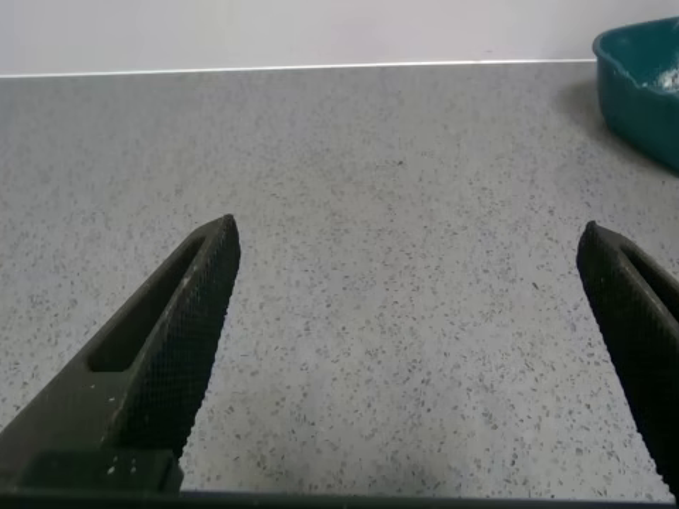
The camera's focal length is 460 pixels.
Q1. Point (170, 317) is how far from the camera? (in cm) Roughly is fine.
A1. approx. 9 cm

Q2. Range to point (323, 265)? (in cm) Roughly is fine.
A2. approx. 36 cm

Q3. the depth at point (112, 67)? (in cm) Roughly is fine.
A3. approx. 63 cm

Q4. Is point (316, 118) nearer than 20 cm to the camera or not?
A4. no

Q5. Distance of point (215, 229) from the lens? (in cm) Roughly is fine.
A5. approx. 12 cm

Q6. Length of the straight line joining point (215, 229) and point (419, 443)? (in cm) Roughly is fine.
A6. approx. 20 cm

